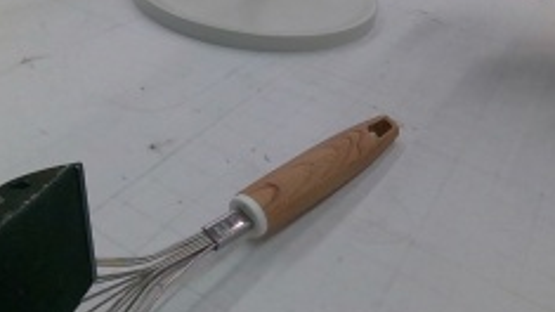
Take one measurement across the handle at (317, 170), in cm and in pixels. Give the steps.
Real span ~ 2.4 cm
Endpoints: (305, 151), (332, 192)
Span in pixels = sqrt((332 - 305)**2 + (192 - 151)**2) = 49 px
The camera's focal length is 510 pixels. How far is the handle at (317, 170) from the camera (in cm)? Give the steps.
Depth = focal length * real span / span in pixels = 510 * 2.4 / 49 = 25.0 cm
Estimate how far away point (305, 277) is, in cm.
21.4
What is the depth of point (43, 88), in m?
0.300
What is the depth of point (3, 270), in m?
0.067
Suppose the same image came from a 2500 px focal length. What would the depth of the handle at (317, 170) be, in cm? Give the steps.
Depth = focal length * real span / span in pixels = 2500 * 2.4 / 49 = 122.4 cm
